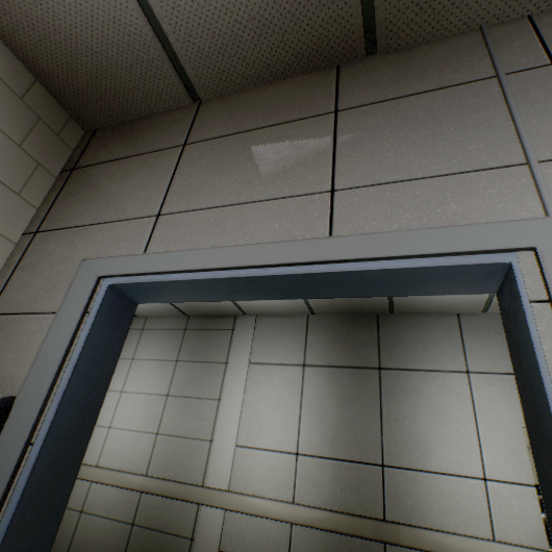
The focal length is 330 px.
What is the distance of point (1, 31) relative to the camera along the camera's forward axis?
5.72 feet

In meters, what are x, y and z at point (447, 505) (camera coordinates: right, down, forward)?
(1.61, 2.16, 3.19)

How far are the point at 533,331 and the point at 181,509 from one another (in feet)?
14.2

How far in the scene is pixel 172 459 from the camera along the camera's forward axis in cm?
420

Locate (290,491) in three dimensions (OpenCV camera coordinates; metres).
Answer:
(0.15, 2.32, 3.64)

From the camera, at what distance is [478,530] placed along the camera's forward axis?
3.04 m

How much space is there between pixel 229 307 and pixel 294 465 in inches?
82.7

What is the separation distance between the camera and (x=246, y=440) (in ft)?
13.3

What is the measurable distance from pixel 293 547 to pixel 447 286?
3.55 metres

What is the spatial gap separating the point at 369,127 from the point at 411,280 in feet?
2.32

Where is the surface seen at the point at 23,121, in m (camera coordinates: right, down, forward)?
(-1.45, -0.89, 1.88)

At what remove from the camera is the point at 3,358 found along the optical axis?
140 centimetres

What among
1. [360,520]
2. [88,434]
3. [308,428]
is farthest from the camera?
[308,428]

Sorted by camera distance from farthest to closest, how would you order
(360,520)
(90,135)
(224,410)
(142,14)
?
(224,410)
(360,520)
(90,135)
(142,14)

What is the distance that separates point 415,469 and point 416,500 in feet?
0.87

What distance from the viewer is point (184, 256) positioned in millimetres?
1332

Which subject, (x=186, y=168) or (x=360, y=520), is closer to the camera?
(x=186, y=168)

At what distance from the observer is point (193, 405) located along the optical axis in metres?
4.47

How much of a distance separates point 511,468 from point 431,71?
3.55 m

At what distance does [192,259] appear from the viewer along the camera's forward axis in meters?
1.31

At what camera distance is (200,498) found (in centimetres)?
384

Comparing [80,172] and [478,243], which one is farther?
[80,172]

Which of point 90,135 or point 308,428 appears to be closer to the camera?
point 90,135
